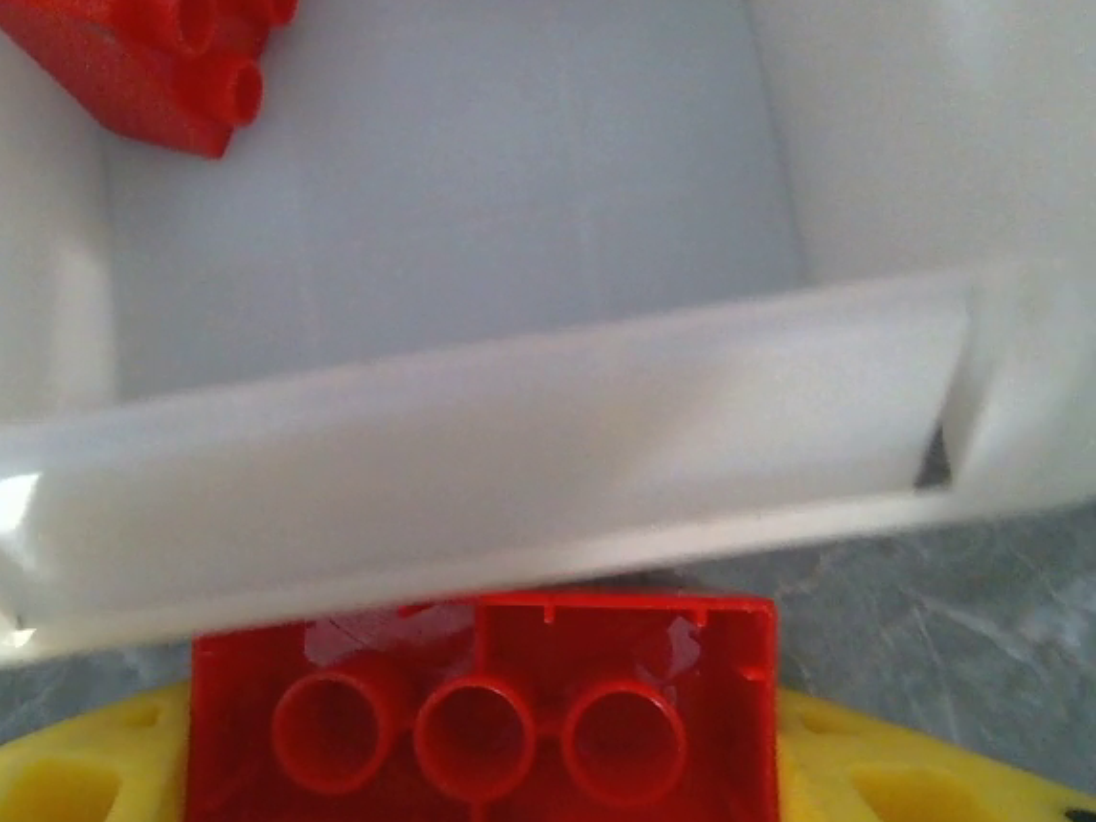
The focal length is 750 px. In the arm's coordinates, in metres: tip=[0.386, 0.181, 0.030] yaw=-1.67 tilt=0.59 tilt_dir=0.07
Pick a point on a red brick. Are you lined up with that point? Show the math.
Red brick: pixel (483, 730)
Where the gripper would land: (493, 727)
Offset right in the picture ≈ 0.000 m
Offset up in the picture ≈ 0.002 m
Picture right, in the arm's axes = (cos(yaw), sin(yaw)) = (cos(-1.67), sin(-1.67)) = (-0.099, -0.995)
Picture up, in the arm's axes = (-sin(yaw), cos(yaw)) = (0.995, -0.099)
Move = offset right × picture right + offset up × picture up = 0.000 × (-0.099, -0.995) + 0.002 × (0.995, -0.099) = (0.002, 0.000) m
Goal = tip + move = (0.386, 0.181) + (0.002, 0.000) = (0.388, 0.181) m
Distance to move = √(0.002² + 0.000²) = 0.002 m
Lined up (within 0.02 m)? 0.002 < 0.02, so yes
